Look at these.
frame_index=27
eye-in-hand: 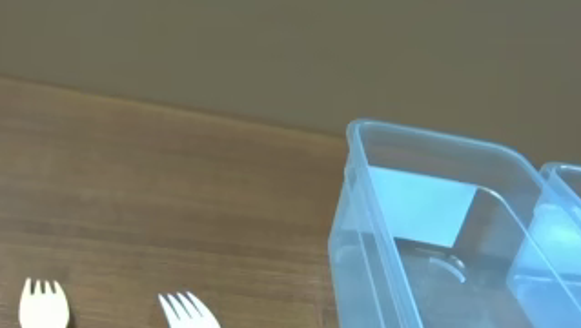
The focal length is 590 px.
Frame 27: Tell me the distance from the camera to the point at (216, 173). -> 512 mm
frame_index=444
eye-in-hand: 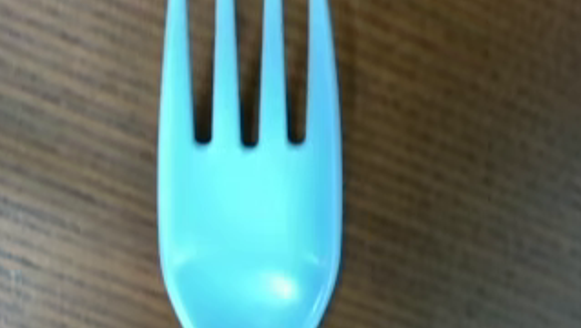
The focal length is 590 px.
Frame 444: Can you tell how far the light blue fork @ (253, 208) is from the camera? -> 81 mm
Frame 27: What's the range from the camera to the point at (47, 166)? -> 461 mm
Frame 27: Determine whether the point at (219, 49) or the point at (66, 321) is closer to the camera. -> the point at (66, 321)
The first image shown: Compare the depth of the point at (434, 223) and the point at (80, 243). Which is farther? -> the point at (434, 223)
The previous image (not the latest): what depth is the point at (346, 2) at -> 577 mm
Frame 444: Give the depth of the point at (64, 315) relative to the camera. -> 90 mm
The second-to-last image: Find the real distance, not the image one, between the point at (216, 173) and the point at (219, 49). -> 146 mm
